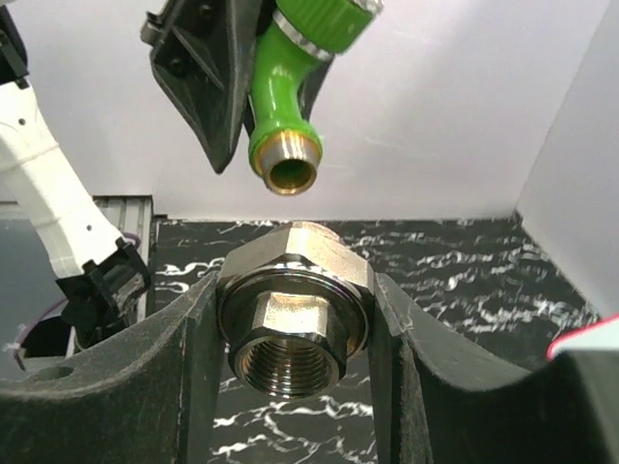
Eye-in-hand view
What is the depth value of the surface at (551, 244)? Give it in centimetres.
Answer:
About 94.4 cm
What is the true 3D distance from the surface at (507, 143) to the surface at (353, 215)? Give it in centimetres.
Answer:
About 33.1 cm
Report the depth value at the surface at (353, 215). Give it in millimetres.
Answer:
About 941 mm
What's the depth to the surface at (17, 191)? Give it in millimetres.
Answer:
About 495 mm
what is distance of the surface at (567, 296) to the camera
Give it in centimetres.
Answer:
About 83.9 cm
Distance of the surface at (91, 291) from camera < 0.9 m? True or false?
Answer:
True
